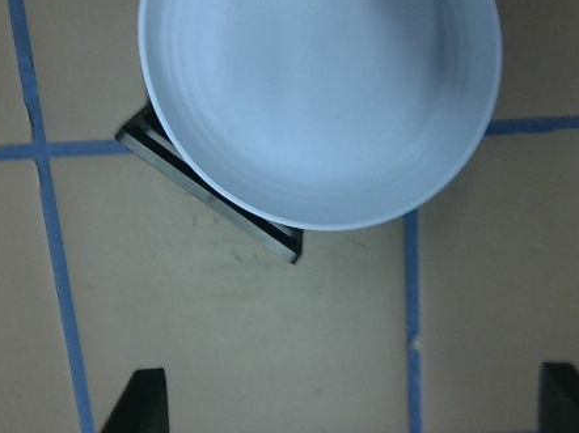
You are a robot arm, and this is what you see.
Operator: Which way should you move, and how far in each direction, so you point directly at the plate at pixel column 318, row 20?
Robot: left 0.003 m, up 0.120 m
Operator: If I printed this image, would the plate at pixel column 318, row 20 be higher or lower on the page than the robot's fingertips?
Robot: higher
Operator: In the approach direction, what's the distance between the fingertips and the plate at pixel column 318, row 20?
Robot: approx. 0.221 m
